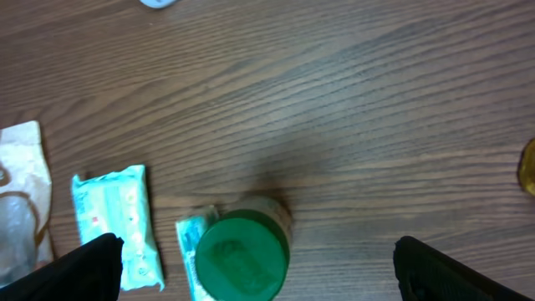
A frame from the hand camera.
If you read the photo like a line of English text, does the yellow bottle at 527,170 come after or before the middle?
after
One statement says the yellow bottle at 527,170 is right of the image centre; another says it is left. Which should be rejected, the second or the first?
the second
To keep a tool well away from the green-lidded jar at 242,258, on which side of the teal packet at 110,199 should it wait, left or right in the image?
left
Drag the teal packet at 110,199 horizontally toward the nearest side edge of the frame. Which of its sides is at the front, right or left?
left
